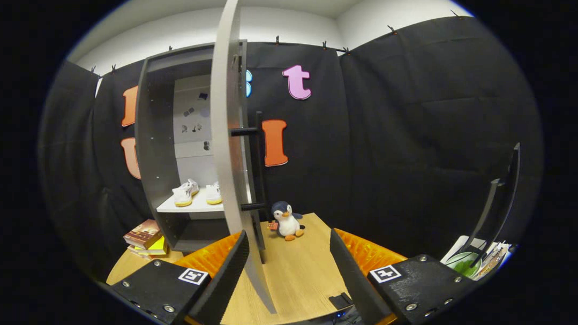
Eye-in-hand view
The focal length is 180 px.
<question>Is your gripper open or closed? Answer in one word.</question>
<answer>Open</answer>
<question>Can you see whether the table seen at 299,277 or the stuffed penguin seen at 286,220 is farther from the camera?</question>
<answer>The stuffed penguin is the farther one.</answer>
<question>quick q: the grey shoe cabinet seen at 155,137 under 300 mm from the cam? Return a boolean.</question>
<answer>False</answer>
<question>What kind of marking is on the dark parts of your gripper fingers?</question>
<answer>Each has a square black-and-white marker printed on it.</answer>
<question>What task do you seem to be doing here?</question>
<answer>I seem to be opening or closing the door of a grey cabinet with white shoes inside.</answer>
